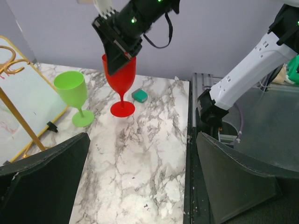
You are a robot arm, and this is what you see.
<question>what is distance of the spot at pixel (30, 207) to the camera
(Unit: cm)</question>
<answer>7.7 centimetres.</answer>
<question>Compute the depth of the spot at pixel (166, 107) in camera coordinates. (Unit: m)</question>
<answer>0.677 metres.</answer>
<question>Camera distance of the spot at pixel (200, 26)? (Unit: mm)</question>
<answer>667 millimetres.</answer>
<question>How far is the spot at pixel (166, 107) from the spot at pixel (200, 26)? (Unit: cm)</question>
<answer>32.2 centimetres.</answer>
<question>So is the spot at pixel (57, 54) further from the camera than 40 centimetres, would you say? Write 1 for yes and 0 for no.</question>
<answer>1</answer>
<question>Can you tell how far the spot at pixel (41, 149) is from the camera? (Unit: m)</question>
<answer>0.430 metres.</answer>
